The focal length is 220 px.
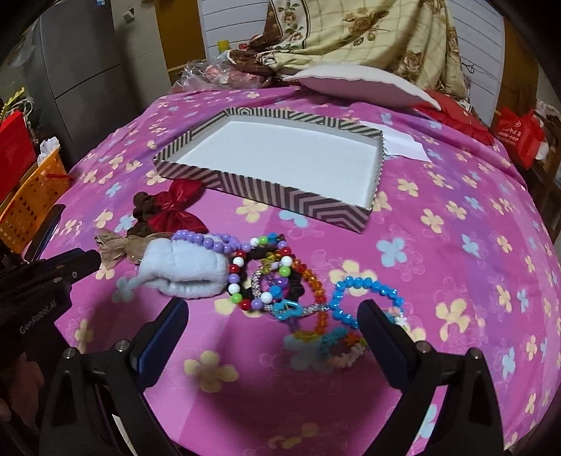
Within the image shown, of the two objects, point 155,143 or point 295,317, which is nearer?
point 295,317

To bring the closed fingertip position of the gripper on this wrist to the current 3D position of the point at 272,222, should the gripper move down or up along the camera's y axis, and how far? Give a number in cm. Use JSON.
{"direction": "up", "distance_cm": 5.7}

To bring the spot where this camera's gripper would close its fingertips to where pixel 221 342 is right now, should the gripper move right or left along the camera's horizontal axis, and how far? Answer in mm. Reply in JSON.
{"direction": "left", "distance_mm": 43}

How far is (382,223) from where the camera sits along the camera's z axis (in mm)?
227

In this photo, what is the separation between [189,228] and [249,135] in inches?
9.62

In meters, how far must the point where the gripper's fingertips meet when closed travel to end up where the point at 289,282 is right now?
0.06

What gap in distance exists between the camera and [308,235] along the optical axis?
0.23m

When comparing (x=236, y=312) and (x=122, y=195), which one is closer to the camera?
(x=236, y=312)

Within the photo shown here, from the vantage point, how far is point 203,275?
167 millimetres

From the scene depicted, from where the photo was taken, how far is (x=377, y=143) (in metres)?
0.33

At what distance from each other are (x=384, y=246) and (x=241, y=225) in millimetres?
162

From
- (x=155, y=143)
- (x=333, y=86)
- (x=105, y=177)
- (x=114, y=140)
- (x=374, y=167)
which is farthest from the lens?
(x=114, y=140)

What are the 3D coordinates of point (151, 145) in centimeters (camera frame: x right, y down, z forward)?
(-26.0, -20.7, 38.6)

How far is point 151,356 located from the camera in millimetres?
66

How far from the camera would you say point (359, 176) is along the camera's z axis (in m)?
0.28

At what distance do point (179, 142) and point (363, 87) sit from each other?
46.8cm

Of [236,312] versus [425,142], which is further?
[425,142]

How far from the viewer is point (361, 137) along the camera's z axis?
33.6 cm

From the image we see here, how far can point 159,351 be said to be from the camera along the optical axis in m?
0.07

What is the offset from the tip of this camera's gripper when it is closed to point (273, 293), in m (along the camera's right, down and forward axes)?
(0.001, 0.005, 0.035)

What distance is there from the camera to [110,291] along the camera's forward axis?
19.7 centimetres

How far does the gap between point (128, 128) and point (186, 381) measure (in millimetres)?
764

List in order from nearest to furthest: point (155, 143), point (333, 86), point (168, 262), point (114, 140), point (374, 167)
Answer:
point (168, 262) → point (374, 167) → point (155, 143) → point (333, 86) → point (114, 140)

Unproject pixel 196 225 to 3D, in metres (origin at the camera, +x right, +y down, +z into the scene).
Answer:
(-0.083, -0.017, 0.231)

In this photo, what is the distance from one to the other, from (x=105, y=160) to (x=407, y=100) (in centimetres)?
84.5

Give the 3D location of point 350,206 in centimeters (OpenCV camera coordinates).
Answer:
(7.8, -3.3, 19.8)
